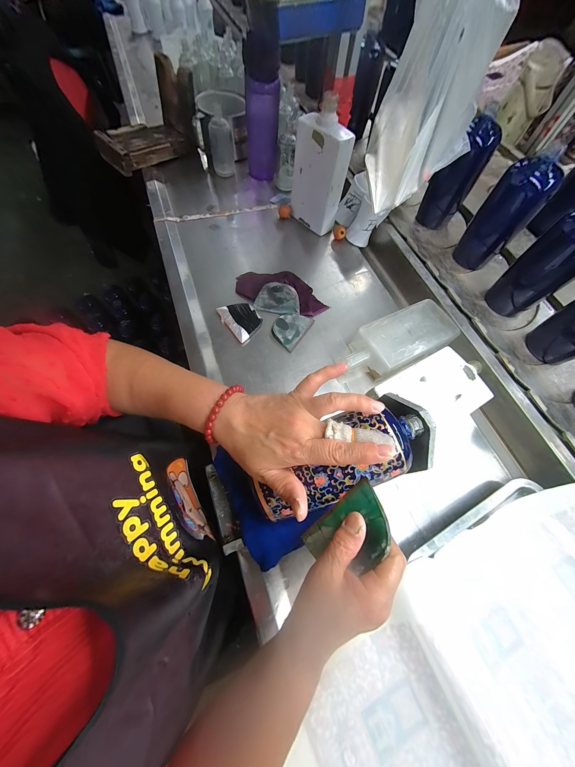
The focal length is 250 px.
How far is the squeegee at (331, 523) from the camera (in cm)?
23.3
